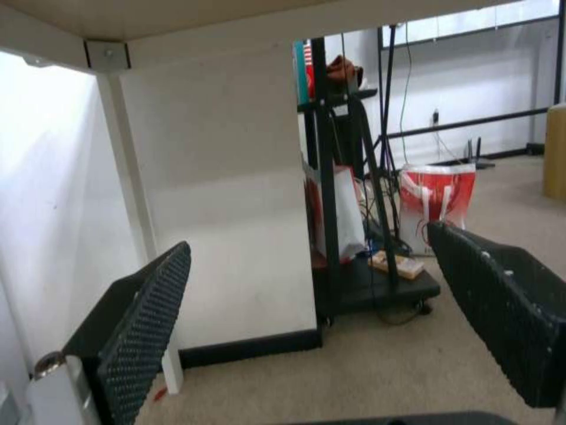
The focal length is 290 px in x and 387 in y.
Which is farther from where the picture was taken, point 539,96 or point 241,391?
point 539,96

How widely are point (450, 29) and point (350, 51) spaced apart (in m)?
0.833

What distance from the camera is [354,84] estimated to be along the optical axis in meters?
0.946

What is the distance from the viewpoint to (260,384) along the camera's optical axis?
32.62 inches

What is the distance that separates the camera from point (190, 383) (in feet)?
2.876

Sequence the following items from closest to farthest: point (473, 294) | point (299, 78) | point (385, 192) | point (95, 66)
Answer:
point (473, 294), point (95, 66), point (299, 78), point (385, 192)

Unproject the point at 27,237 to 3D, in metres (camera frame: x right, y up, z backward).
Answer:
(-0.757, -0.037, -0.828)

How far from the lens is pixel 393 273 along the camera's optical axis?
1025 millimetres

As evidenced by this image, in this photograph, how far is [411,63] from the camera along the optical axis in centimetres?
277.8

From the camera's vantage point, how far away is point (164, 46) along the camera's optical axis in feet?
2.065

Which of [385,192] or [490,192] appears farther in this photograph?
[490,192]

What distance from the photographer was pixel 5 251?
0.833 m

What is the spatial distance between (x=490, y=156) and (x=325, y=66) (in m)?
2.868

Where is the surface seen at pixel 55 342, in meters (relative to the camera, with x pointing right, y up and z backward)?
(-0.726, -0.287, -0.895)

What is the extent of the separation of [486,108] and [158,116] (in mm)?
3252

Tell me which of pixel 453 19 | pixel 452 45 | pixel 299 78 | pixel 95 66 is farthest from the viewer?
pixel 452 45

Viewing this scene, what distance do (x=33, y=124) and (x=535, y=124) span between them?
12.564 feet

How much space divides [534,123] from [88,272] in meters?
3.757

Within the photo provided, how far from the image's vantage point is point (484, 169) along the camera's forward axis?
8.796 feet

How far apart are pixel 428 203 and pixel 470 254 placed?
1.312 metres

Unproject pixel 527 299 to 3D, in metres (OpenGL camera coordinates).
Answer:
(0.062, -0.015, -0.073)

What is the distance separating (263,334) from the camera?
92.1 cm

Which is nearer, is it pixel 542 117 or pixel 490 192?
pixel 490 192
